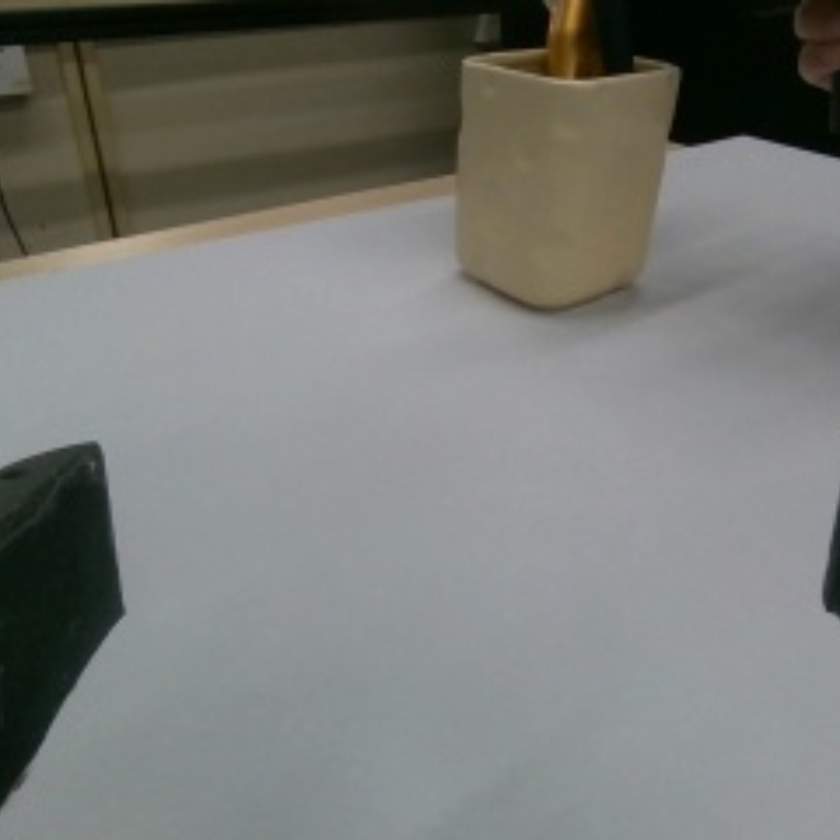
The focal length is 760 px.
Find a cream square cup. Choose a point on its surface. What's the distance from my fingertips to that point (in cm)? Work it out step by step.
Where the fingertips would meet: at (461, 471), depth ≈ 11.4 cm
Cream square cup: at (561, 141), depth ≈ 32.8 cm
Forward = object depth − fingertip depth = 32.8 − 11.4 = 21.4 cm
Right of the fingertips ≈ 6.2 cm
Down from the fingertips ≈ -12.9 cm
Straight-line distance = √(forward² + right² + down²) = √(21.4² + 6.2² + (-12.9)²) = 25.7 cm
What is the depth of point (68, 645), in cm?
8.4
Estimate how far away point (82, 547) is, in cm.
8.7
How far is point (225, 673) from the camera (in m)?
0.200
